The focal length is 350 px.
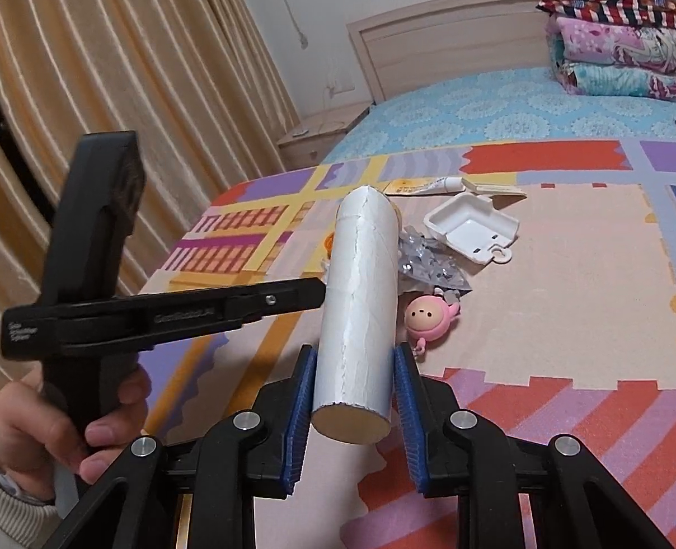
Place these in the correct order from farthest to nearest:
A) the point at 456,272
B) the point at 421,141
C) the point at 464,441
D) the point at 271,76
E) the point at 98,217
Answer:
the point at 271,76, the point at 421,141, the point at 456,272, the point at 98,217, the point at 464,441

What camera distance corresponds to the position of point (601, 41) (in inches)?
24.85

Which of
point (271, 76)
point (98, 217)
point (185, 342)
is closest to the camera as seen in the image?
point (98, 217)

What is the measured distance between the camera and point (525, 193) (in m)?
0.22

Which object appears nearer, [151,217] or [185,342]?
[185,342]

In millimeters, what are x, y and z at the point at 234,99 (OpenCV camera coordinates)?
(-485, -798, 1393)

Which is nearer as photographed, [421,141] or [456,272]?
[456,272]

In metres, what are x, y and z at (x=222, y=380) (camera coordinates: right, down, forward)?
(-0.081, 0.073, 0.222)

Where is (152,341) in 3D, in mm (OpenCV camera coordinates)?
(-74, 26, 121)

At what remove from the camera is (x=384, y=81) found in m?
1.41

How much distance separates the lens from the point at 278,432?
0.253 feet

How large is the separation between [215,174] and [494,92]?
45.15 inches

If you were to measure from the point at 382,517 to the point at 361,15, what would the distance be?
1.66 meters

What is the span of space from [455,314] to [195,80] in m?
1.50

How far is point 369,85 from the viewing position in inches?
56.88

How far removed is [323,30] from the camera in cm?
133.3

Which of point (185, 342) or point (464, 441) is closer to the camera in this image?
point (464, 441)

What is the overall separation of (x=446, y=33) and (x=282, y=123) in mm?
910

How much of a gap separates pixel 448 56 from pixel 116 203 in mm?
1508

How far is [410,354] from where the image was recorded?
108 millimetres

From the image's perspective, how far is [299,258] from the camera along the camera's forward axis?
0.28 metres

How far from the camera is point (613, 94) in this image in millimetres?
720

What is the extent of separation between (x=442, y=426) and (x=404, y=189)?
0.794 feet
